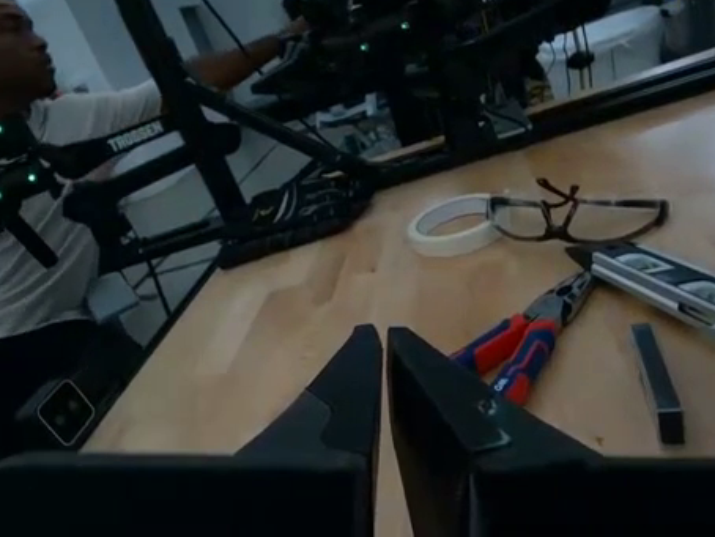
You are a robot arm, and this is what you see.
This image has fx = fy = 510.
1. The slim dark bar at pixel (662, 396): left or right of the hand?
Going by the photo, right.
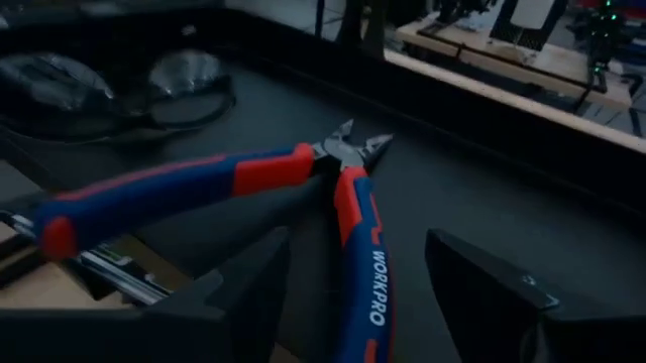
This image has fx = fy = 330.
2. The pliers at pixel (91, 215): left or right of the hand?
Going by the photo, left.
